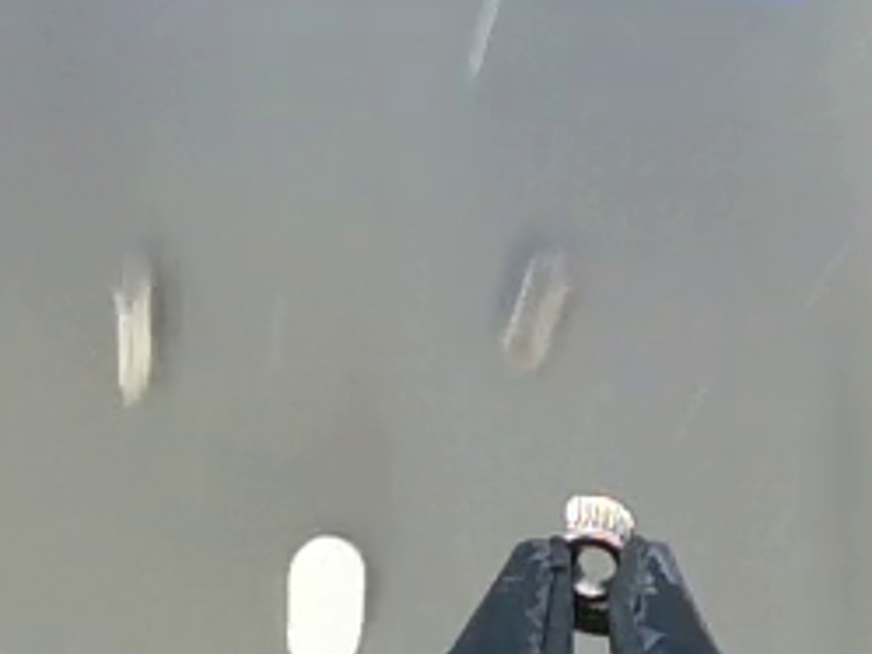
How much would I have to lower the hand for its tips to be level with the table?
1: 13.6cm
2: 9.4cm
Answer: 2
